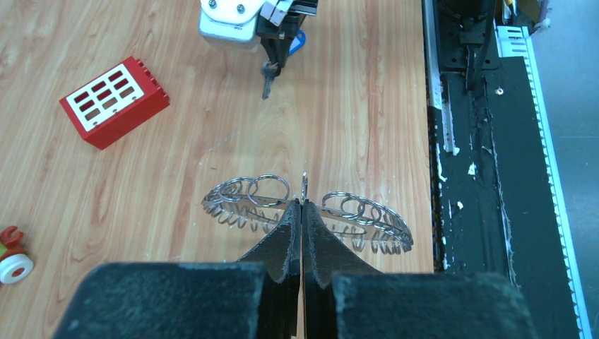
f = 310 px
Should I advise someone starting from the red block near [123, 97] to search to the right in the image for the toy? no
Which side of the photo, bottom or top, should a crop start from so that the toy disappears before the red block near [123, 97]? bottom
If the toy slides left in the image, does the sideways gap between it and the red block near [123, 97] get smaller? no
